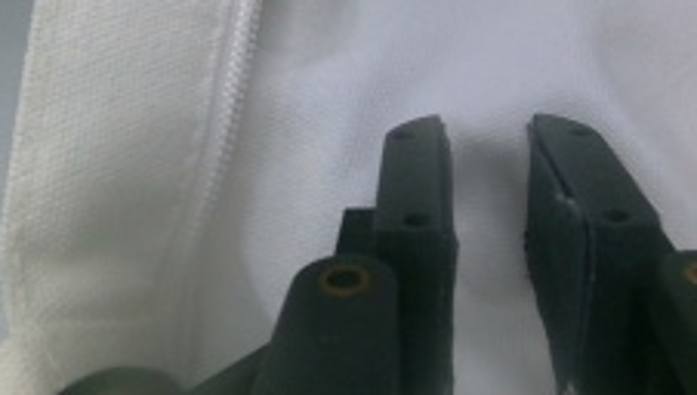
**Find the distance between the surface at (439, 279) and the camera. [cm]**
7.7 cm

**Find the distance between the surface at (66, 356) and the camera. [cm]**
9.1 cm

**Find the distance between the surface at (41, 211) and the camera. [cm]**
9.4 cm

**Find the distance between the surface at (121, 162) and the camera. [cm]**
9.8 cm

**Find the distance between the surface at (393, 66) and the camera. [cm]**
13.8 cm

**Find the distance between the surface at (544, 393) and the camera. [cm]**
10.9 cm

